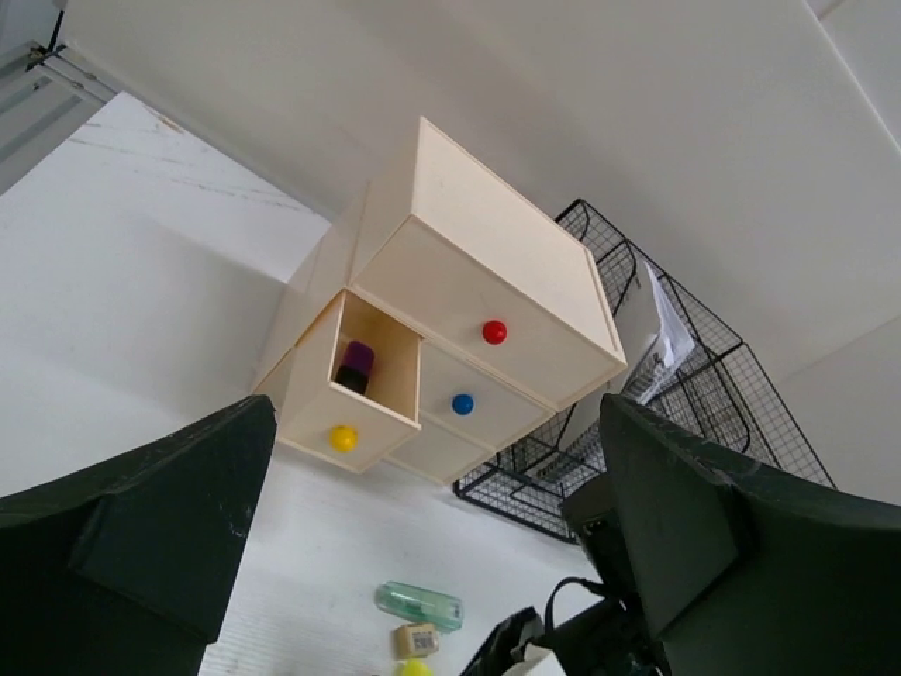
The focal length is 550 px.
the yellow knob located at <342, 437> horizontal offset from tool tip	left by 6.9 cm
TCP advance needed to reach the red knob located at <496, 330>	19.7 cm
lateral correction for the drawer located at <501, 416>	right
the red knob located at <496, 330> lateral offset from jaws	right by 3.9 cm
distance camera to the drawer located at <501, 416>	50.7 cm
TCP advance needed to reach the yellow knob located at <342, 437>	10.5 cm
